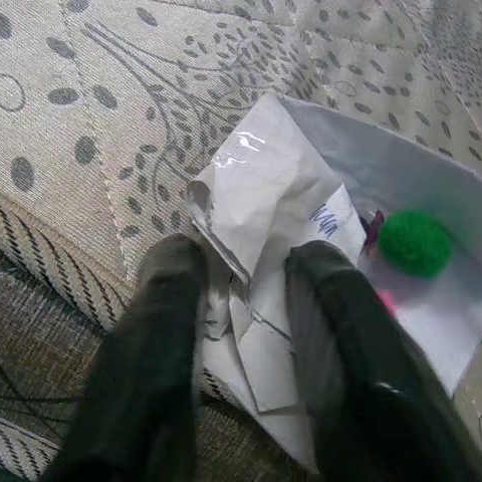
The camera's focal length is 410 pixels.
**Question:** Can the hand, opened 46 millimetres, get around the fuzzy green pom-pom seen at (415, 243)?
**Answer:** yes

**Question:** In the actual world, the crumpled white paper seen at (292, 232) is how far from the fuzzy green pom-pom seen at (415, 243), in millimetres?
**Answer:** Estimated: 31 millimetres.

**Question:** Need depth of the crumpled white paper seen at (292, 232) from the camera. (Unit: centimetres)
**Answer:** 11.4 centimetres.

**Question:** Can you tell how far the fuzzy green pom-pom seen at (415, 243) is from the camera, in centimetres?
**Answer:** Depth: 10.4 centimetres.

